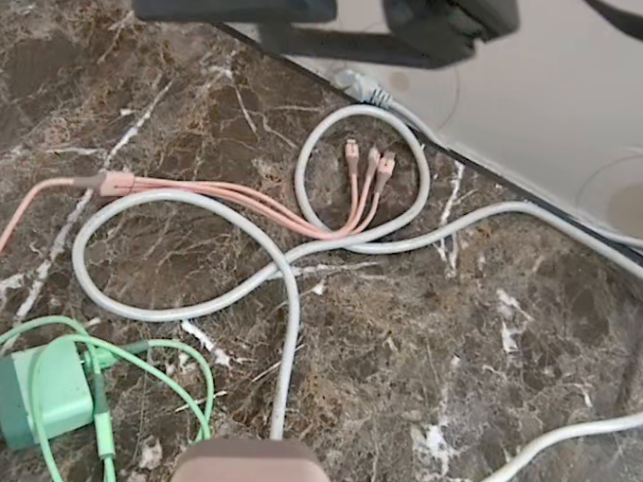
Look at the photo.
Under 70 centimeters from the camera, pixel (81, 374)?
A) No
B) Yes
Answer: B
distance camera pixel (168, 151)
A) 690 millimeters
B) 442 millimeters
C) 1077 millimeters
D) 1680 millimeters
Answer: B
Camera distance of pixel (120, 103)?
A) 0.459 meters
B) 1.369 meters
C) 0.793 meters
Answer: A
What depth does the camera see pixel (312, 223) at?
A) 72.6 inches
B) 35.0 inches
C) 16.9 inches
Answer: C
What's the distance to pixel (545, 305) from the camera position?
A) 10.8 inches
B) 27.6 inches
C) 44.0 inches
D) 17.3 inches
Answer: D
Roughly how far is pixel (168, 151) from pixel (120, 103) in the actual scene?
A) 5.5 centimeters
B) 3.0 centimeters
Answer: A
